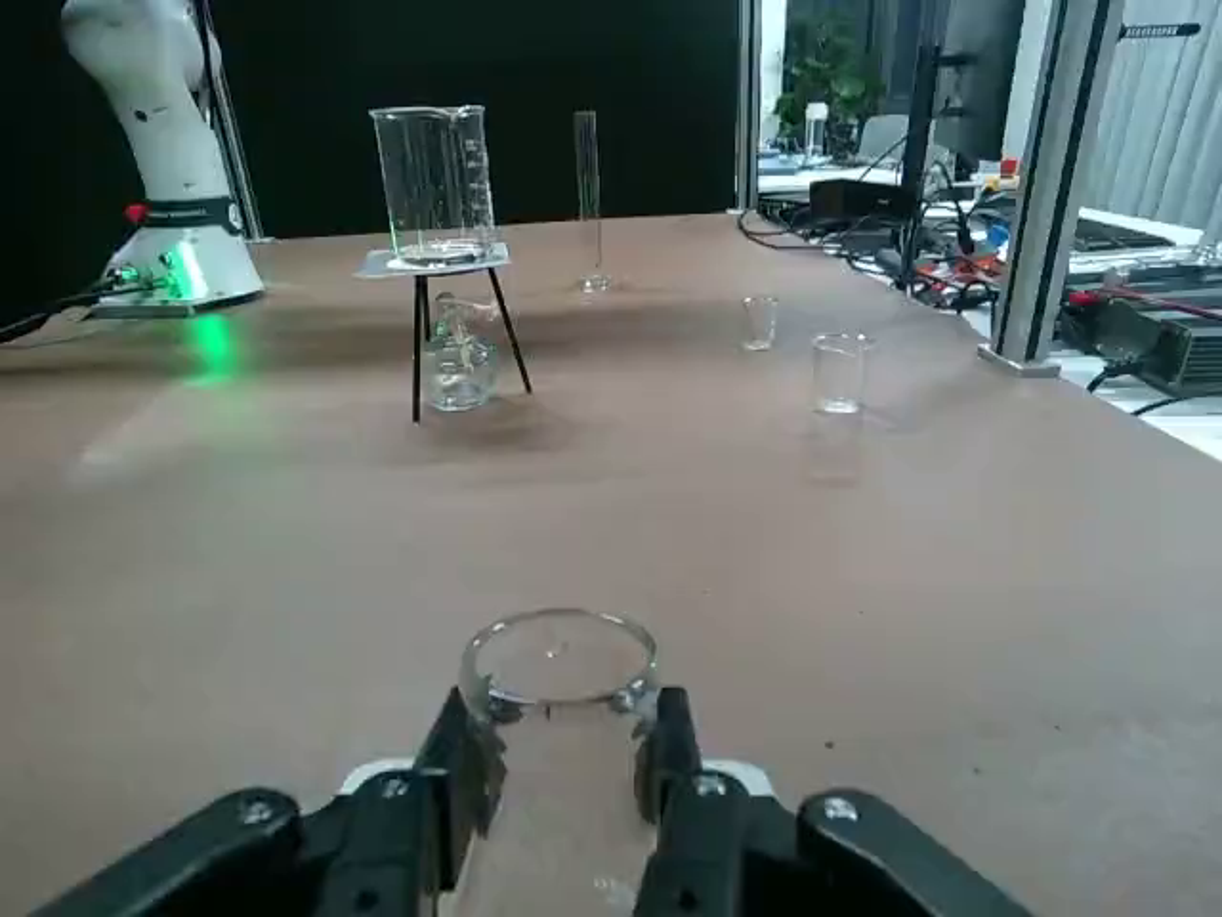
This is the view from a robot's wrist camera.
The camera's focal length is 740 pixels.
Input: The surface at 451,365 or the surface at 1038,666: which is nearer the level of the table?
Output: the surface at 1038,666
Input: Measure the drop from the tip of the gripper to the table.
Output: 12.4 cm
